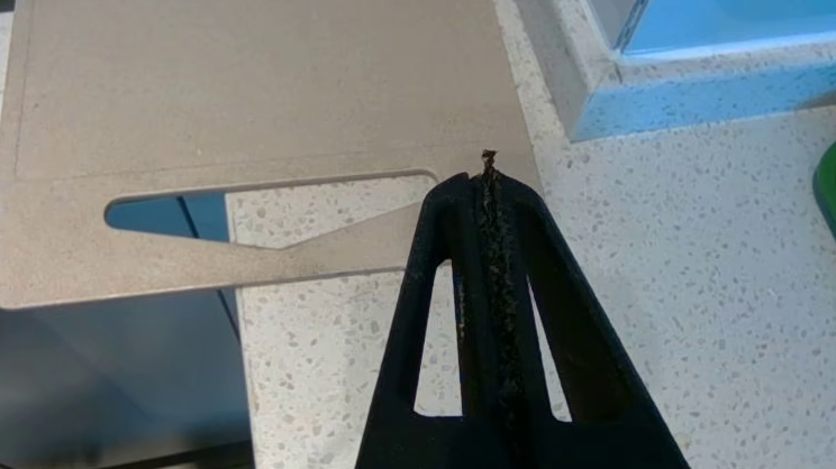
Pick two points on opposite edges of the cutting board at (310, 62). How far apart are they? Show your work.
Physical size ≈ 23.6 cm
Endpoints: (8, 62), (509, 62)
Size in the image = 509 - 8 = 501 px
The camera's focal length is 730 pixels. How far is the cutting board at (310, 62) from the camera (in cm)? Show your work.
Depth = focal length * physical size / size in the image = 730 * 23.6 / 501 = 34.4 cm
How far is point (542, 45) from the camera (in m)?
0.348
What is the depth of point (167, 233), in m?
0.303
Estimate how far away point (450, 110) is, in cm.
33.6
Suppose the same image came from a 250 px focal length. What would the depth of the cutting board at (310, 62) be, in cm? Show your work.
Depth = focal length * physical size / size in the image = 250 * 23.6 / 501 = 11.8 cm
